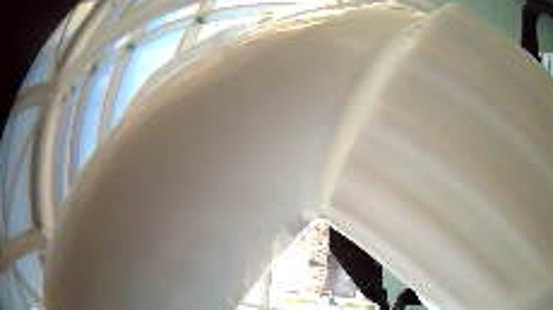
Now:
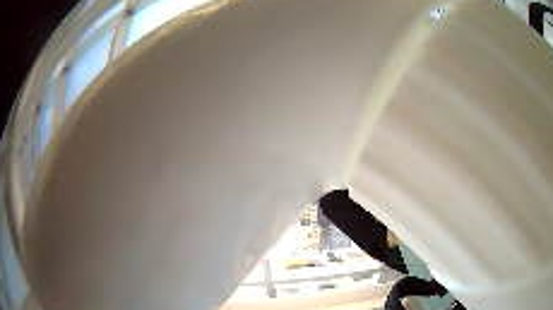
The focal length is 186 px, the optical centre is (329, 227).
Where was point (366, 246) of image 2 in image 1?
[363, 285]
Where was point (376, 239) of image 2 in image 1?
[374, 281]
